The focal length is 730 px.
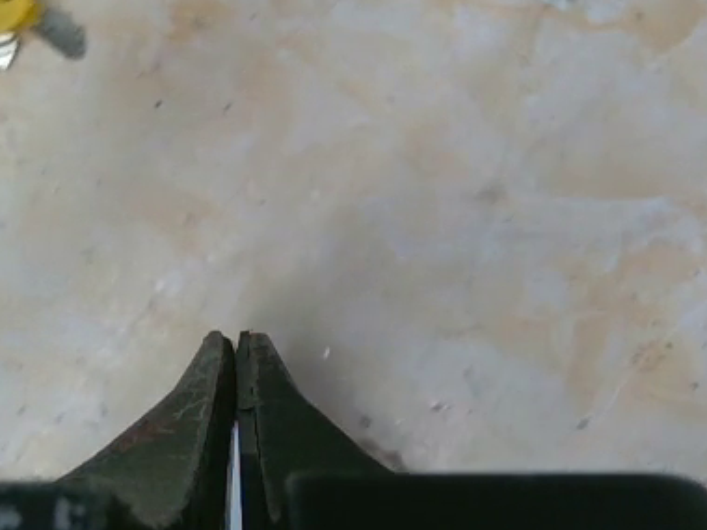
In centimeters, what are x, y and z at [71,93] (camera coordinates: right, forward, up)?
(-6.8, 16.9, 4.1)

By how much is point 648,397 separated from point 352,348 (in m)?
0.070

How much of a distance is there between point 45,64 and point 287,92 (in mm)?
59

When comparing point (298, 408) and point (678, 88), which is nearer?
point (298, 408)

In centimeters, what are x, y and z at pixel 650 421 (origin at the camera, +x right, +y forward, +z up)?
(6.9, 18.0, -3.6)

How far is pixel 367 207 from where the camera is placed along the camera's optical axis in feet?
0.573

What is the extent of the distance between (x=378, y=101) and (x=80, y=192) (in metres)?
0.075

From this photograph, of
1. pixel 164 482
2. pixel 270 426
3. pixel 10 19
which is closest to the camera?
pixel 164 482

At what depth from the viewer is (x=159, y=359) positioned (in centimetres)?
17.0

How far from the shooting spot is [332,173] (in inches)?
6.85

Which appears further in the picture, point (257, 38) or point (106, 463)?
point (257, 38)

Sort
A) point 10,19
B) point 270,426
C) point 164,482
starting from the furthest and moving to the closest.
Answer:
point 10,19, point 270,426, point 164,482

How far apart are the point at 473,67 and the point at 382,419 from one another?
0.086m

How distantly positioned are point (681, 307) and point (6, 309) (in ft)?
0.526

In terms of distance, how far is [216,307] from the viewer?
17.1cm

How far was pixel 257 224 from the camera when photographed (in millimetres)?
172

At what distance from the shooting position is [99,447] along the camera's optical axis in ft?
0.554

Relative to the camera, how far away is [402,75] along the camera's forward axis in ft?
0.576

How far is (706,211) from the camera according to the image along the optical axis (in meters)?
0.181

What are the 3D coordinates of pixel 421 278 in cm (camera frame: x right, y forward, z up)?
(1.6, 17.6, -0.3)

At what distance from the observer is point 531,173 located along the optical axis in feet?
0.584

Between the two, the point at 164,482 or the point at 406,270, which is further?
the point at 406,270
